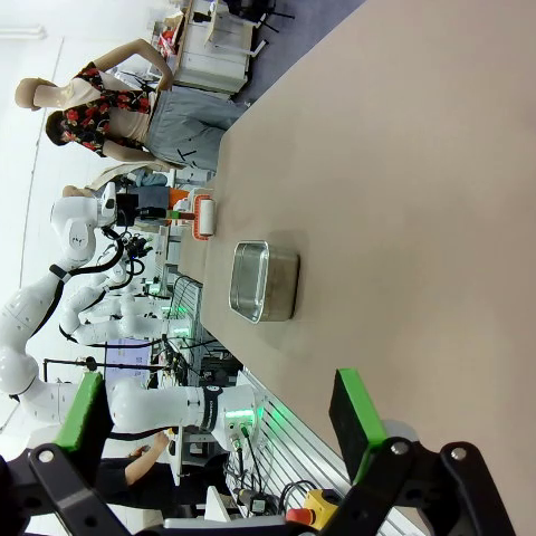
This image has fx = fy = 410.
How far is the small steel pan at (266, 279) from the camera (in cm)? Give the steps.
Physical size ≈ 11.7 cm
Edges: (260, 321), (268, 242)
Size in the image = √((268 − 260)² + (321 − 242)²) = 79 px
Distance = focal length × physical size ÷ size in the image = 410 × 11.7 ÷ 79 = 60.7 cm
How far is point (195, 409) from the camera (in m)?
1.033
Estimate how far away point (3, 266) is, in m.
4.560
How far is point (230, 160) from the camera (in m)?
1.079
